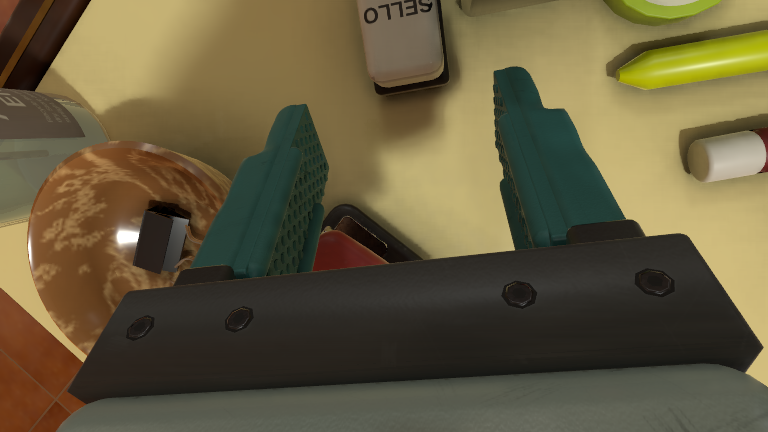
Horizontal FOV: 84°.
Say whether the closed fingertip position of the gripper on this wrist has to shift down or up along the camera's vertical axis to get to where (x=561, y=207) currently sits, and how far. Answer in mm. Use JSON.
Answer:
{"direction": "down", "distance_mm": 31}

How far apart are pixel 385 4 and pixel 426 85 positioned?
0.142 ft

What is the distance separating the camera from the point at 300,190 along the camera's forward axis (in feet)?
0.425

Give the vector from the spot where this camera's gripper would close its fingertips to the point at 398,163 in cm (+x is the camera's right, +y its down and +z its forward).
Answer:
(0.1, 0.5, 7.0)

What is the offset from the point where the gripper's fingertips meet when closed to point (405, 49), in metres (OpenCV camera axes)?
(0.002, -0.034, 0.021)

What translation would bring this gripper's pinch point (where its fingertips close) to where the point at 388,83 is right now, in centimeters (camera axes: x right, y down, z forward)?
(-0.5, -2.4, 3.1)

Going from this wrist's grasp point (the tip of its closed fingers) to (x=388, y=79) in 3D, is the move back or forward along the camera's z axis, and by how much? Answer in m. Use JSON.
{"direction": "forward", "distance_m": 0.027}

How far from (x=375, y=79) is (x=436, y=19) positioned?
3.3 cm

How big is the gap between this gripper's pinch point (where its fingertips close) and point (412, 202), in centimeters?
7.8

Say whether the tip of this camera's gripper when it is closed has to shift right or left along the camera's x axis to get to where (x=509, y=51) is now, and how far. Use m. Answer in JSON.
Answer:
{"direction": "right", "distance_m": 0.052}

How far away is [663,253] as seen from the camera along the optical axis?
6.1 cm

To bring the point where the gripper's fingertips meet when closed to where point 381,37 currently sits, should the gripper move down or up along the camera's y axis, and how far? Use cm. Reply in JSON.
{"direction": "up", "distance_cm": 3.9}

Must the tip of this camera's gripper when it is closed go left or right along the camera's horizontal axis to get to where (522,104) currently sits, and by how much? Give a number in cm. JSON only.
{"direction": "right", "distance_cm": 3.1}

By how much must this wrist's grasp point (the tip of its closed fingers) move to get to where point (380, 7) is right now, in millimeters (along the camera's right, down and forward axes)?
(-8, -50, 19)

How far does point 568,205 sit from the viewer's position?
3.32 inches

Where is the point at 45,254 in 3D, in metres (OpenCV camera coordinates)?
(-0.163, 0.019, 0.206)

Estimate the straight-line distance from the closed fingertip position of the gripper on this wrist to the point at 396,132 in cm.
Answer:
6.8

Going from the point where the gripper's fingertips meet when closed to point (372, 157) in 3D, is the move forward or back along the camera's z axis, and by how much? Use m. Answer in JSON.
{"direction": "forward", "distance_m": 0.072}

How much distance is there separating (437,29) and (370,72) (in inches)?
1.24

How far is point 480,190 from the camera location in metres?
0.217
